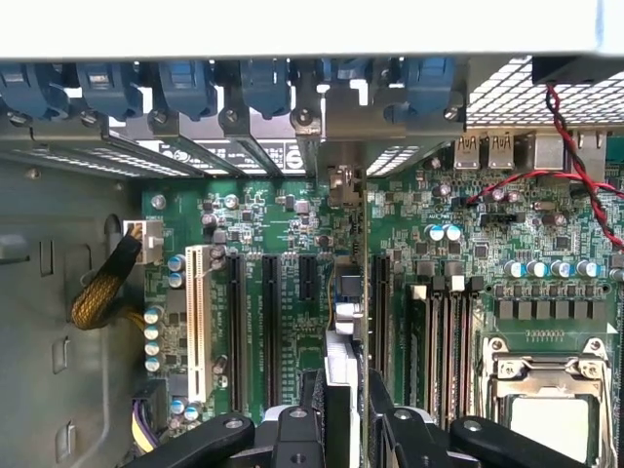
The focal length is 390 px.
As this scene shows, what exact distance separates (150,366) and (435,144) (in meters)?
0.19

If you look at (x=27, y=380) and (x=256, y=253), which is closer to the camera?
(x=27, y=380)

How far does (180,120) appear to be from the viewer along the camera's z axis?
109 mm

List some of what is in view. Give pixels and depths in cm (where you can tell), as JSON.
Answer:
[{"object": "green motherboard", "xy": [282, 235], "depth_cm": 21.9}, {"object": "gpu", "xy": [342, 363]}]

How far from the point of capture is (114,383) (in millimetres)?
204

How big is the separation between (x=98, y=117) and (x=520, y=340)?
231 millimetres

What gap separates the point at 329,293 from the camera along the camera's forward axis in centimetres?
21.8

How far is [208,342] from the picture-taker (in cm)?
21.7

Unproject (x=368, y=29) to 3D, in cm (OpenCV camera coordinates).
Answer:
(1.0, -3.5, 6.5)

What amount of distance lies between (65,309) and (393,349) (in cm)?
16.7

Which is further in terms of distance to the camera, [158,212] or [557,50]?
[158,212]

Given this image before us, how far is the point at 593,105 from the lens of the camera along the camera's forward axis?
0.482 ft

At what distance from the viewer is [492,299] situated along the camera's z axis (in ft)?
0.72

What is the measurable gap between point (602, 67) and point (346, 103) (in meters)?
0.06

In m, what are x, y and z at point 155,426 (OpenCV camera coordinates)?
(-0.084, 0.101, 0.204)

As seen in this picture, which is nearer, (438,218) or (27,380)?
(27,380)

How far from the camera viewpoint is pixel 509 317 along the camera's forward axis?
0.696 ft

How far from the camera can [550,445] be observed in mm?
214
